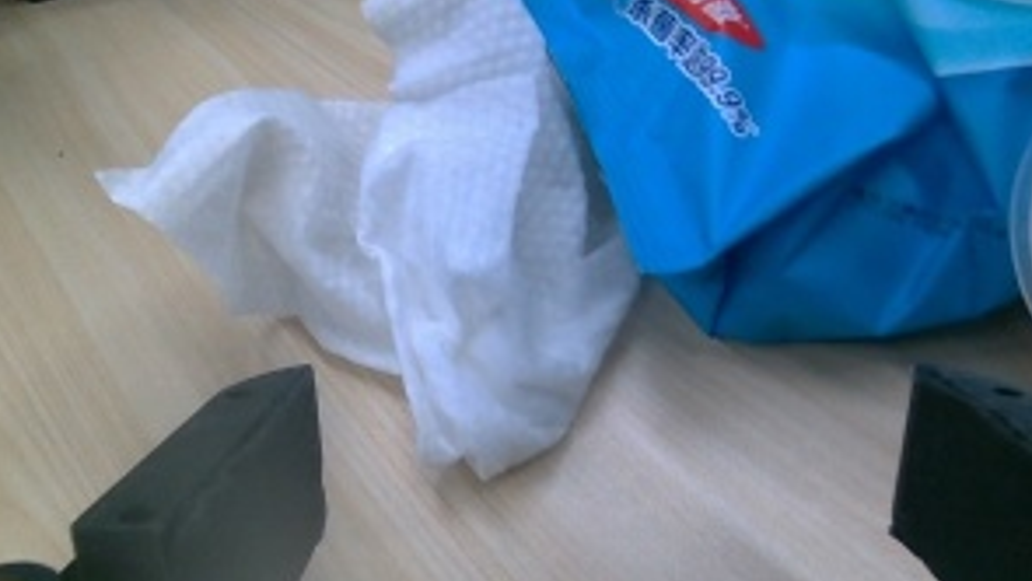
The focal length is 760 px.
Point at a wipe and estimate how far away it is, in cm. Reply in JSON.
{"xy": [400, 218], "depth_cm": 15.6}
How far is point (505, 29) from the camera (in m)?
0.162
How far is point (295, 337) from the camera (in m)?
0.189
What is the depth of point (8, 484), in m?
0.180
